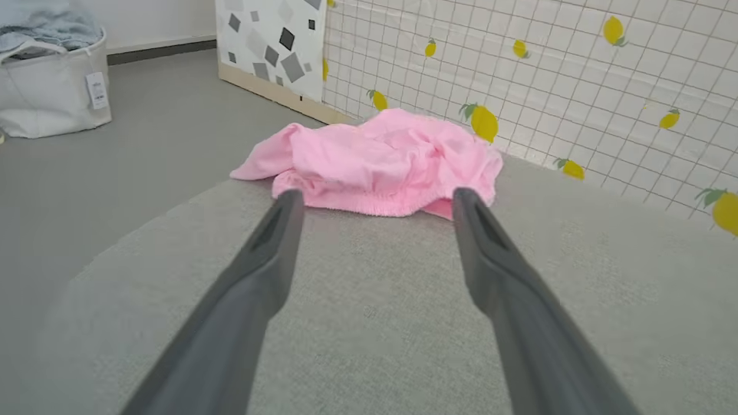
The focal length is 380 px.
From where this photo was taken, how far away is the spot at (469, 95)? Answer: ~100.6 centimetres.
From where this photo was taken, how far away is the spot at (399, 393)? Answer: ~23.9 centimetres.
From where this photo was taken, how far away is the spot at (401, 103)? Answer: ~113.1 centimetres.
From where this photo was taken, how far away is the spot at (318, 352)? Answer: ~25.6 centimetres.
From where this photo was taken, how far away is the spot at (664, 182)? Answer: ~85.2 centimetres.
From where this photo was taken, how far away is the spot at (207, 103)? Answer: ~141.6 centimetres.
